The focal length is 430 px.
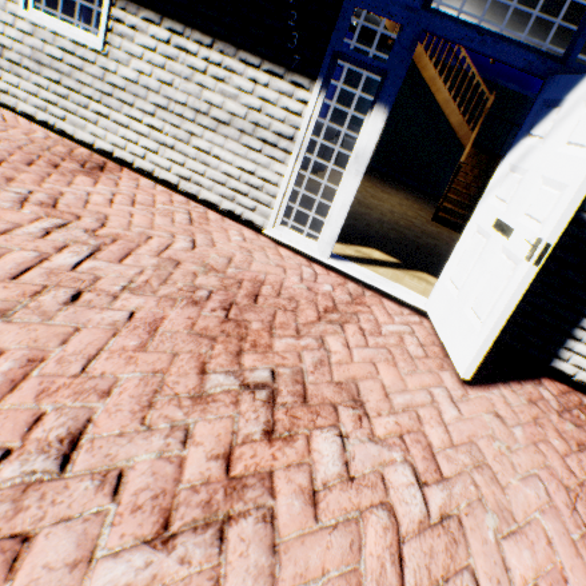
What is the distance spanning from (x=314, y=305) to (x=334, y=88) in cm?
1113

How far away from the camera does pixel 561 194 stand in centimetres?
260

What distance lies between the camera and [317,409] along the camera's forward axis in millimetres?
2375

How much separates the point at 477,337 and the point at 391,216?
4810 millimetres

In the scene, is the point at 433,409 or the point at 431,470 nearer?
the point at 431,470

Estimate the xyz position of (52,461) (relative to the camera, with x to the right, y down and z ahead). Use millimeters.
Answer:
(-845, 599, 1629)

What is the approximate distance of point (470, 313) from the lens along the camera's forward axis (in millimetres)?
3244

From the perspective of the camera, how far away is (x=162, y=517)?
157cm

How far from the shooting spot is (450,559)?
1783 millimetres

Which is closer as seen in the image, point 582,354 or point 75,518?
point 75,518

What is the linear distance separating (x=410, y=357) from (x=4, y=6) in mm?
5509

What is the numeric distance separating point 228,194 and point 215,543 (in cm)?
358

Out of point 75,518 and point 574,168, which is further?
point 574,168

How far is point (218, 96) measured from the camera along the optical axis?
4261 mm

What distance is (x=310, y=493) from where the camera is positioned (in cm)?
186

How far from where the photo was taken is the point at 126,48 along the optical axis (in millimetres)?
4461

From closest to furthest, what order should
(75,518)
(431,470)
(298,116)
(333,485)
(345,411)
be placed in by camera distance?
(75,518) < (333,485) < (431,470) < (345,411) < (298,116)

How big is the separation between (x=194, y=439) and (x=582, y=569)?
198cm

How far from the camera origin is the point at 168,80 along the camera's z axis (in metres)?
4.40

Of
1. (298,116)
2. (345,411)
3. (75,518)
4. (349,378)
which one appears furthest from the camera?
(298,116)

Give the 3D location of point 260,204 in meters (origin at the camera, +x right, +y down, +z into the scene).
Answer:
(-0.31, -0.91, 4.45)

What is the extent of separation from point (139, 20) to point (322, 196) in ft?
11.3

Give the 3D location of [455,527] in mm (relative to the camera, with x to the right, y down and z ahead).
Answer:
(770, 1102, 1946)
